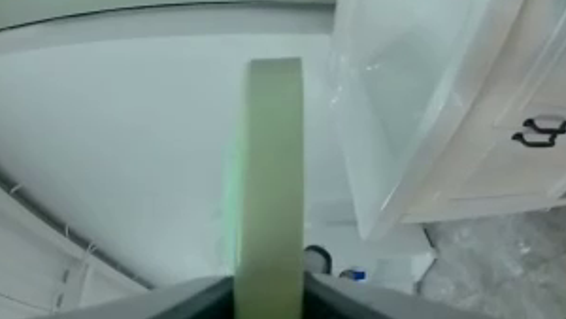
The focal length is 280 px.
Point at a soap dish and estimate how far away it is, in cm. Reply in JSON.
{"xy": [270, 202], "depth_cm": 9.7}
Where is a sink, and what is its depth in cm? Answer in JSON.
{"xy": [440, 33], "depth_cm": 53.7}
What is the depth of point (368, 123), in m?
0.663
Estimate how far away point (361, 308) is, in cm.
7.7
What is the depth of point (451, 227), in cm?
138.4
